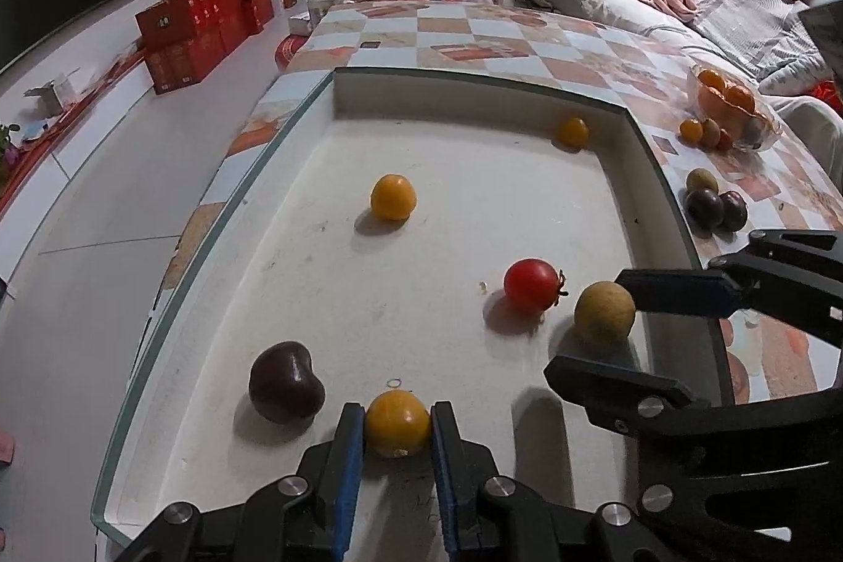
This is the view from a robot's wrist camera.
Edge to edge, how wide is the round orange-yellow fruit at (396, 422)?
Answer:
About 2.0cm, judging by the image.
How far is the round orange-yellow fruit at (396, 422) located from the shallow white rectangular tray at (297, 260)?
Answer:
That's roughly 9.7cm.
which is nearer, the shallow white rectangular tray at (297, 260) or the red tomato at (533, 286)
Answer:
It looks like the red tomato is nearer.
